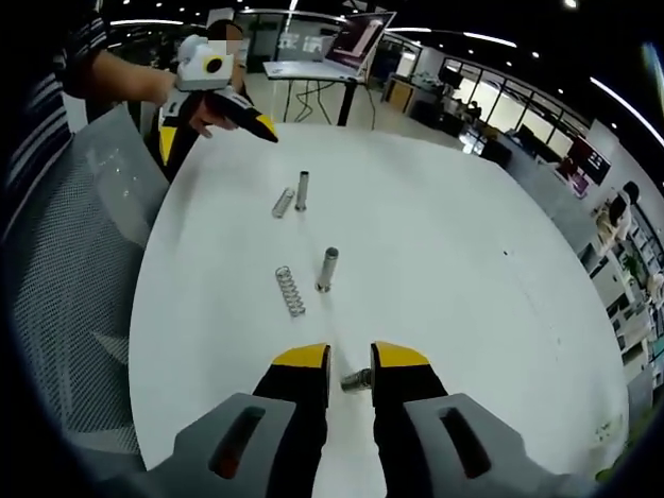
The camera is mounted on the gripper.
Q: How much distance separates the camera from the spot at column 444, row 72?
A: About 306.5 cm
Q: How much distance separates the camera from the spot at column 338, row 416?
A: About 14.9 cm
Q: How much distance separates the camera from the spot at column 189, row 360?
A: About 15.2 cm
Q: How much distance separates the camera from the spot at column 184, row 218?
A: About 25.6 cm
